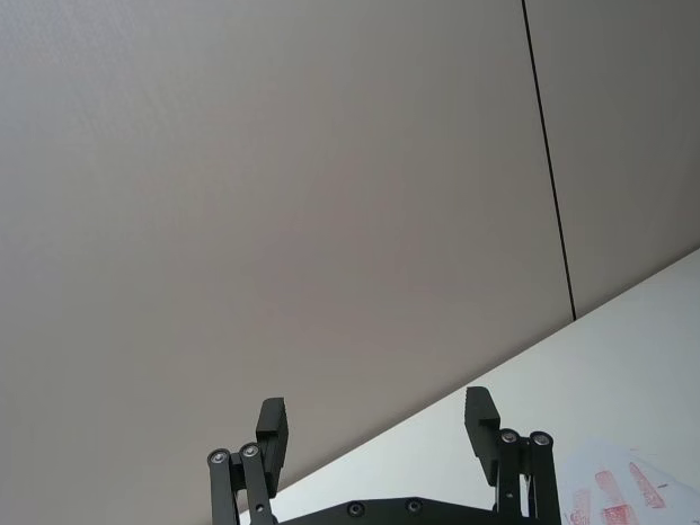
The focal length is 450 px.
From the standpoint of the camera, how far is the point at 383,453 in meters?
0.41

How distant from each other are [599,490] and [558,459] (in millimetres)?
38

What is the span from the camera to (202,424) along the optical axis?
0.37 m

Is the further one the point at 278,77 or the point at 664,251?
the point at 664,251

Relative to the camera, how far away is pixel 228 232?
1.173 ft

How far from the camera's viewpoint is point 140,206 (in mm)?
329

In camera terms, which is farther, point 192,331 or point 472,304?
point 472,304

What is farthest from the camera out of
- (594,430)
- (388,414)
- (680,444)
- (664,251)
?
(664,251)

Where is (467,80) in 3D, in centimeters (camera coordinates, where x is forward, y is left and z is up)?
(42.2, -11.2, 17.5)

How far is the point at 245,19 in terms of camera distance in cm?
33.7

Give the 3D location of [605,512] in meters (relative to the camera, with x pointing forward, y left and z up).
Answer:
(0.295, -0.171, -0.167)

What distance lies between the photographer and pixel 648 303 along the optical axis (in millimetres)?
513

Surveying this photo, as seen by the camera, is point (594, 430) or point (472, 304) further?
point (472, 304)

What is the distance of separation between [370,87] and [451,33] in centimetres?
10.0

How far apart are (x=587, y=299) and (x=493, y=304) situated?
14.7 cm

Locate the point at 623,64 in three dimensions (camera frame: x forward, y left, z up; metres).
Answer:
(0.494, -0.310, 0.224)

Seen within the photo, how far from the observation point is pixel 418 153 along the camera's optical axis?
0.41 metres

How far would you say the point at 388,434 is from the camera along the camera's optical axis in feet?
1.41

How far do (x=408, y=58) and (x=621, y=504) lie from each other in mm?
383

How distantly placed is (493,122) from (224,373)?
34.8 centimetres

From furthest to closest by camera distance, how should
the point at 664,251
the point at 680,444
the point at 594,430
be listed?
the point at 664,251 → the point at 594,430 → the point at 680,444

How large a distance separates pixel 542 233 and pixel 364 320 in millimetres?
230

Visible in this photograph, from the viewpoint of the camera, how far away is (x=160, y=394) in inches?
14.07
